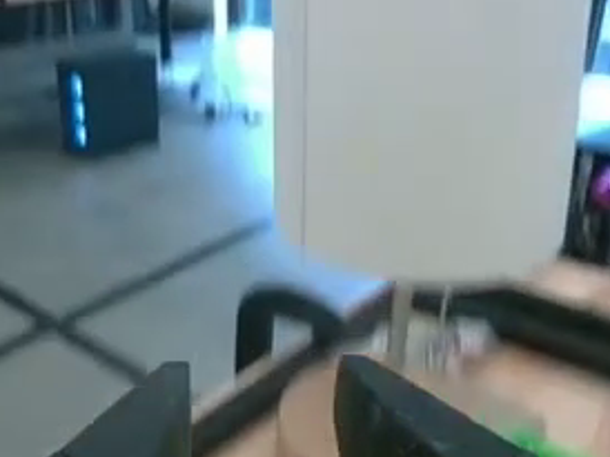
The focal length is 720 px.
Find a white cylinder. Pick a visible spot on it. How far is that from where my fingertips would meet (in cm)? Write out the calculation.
Where the fingertips would meet: at (271, 387), depth ≈ 11.0 cm
White cylinder: at (435, 65), depth ≈ 31.0 cm
Forward = object depth - fingertip depth = 31.0 - 11.0 = 20.0 cm
Right of the fingertips ≈ 8.9 cm
Down from the fingertips ≈ -10.3 cm
Distance = √(forward² + right² + down²) = √(20.0² + 8.9² + (-10.3)²) = 24.2 cm
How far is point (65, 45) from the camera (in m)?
3.72
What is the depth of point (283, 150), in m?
0.37
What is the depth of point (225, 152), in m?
3.72
